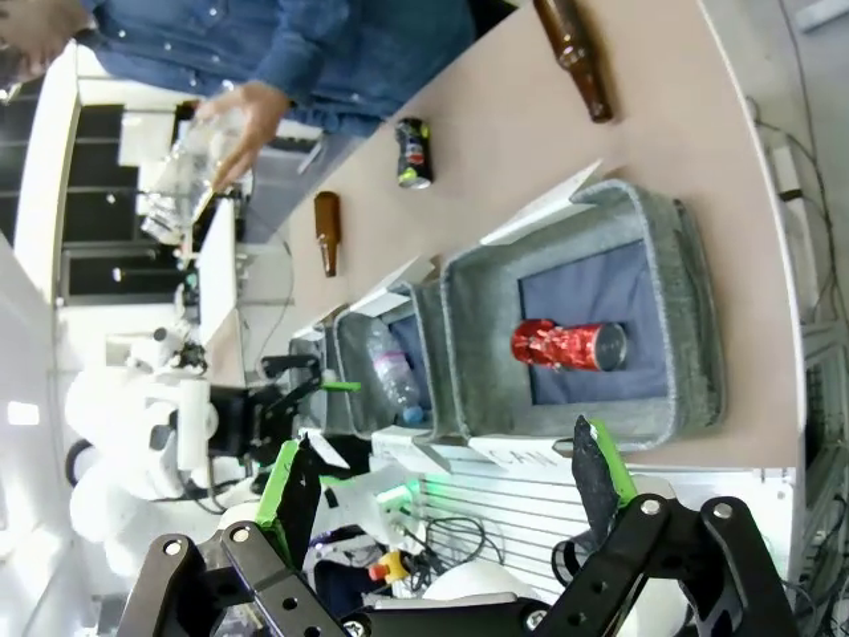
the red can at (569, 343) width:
4.3 cm
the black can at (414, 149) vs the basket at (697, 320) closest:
the basket
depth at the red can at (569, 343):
48.4 cm
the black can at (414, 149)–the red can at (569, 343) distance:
42.4 cm
